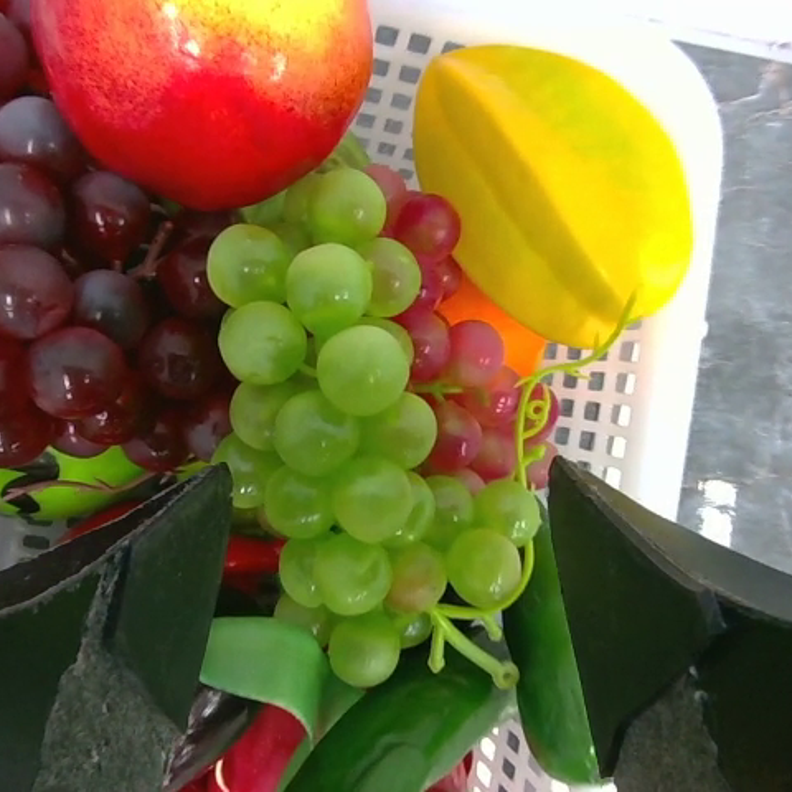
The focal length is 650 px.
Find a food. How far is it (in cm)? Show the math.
Location: (578, 256)
Edge pixels: (489, 44), (621, 316)
Apparent span = sqrt((621 - 489)^2 + (316 - 44)^2) = 302 px
Physical span: about 8.6 cm
Depth = focal length * physical span / apparent span = 650 * 8.6 / 302 = 18.5 cm
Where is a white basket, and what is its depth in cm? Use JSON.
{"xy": [626, 416], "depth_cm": 20.2}
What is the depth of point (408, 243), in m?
0.17
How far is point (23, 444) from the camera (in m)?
0.15
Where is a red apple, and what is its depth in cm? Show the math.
Location: (212, 99)
Edge pixels: (60, 105), (358, 105)
Apparent span = 358 - 60 = 298 px
Physical span: about 6.4 cm
Depth = focal length * physical span / apparent span = 650 * 6.4 / 298 = 14.0 cm
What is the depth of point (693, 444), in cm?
31.4
